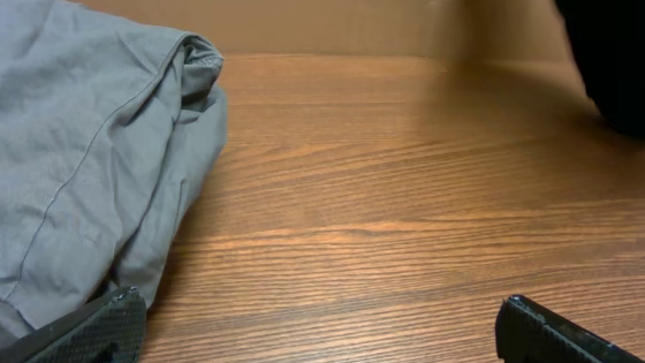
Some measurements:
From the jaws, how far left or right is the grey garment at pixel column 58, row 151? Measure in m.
Best guess: 0.133 meters left.

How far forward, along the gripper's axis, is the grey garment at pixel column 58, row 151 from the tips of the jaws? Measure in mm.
About 101 millimeters, forward only.

